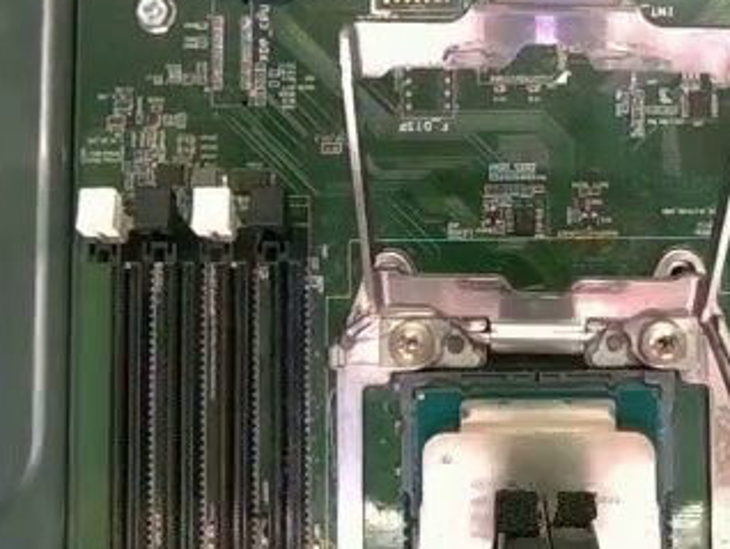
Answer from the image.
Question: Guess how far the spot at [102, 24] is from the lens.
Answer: roughly 7.3 in

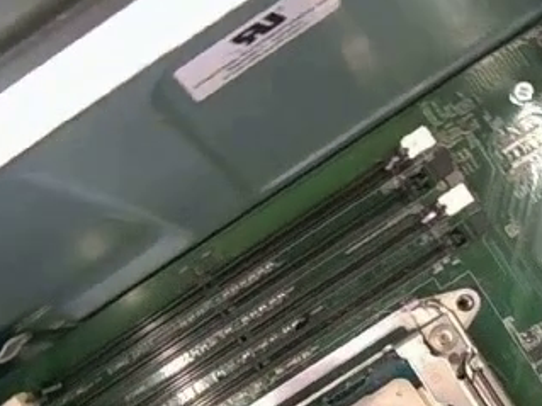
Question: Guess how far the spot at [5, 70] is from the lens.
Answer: roughly 3.0 in

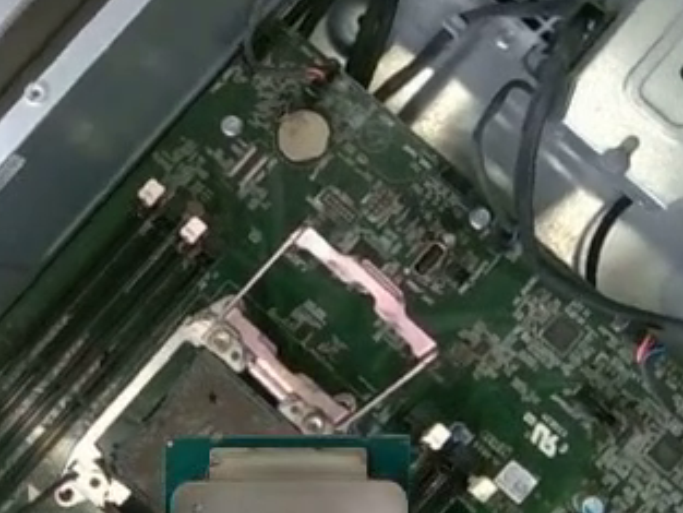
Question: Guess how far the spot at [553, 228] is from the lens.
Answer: roughly 14.0 in

